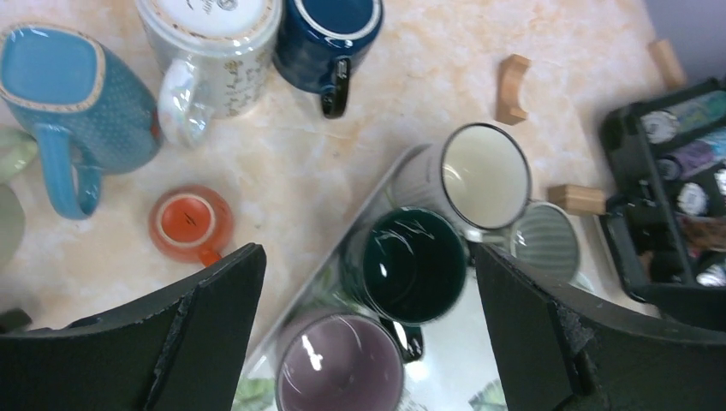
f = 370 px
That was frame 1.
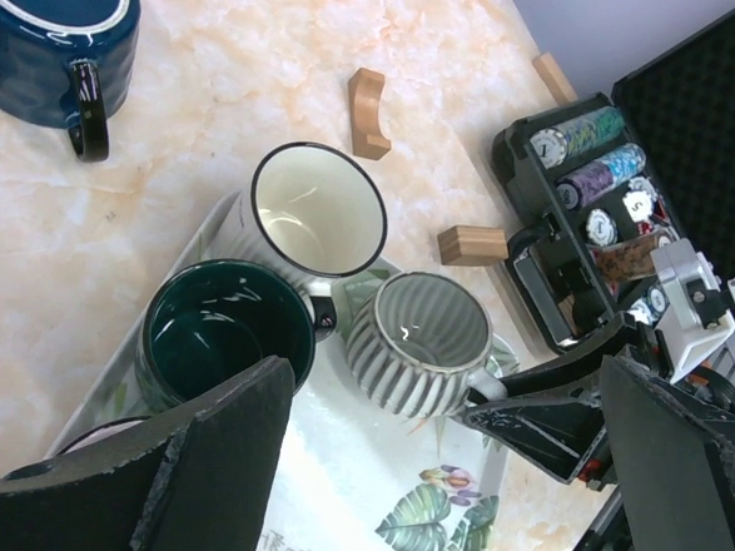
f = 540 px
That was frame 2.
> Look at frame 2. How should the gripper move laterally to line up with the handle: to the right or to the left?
left
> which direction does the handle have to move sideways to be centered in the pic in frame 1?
right
